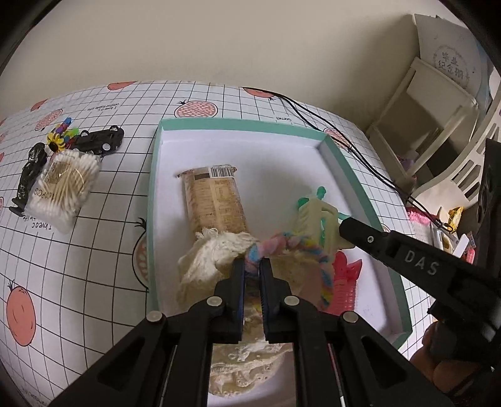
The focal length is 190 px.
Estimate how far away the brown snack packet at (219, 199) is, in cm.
15.8
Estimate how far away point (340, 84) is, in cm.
34.8
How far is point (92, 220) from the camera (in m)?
0.134
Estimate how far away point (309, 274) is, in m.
0.124
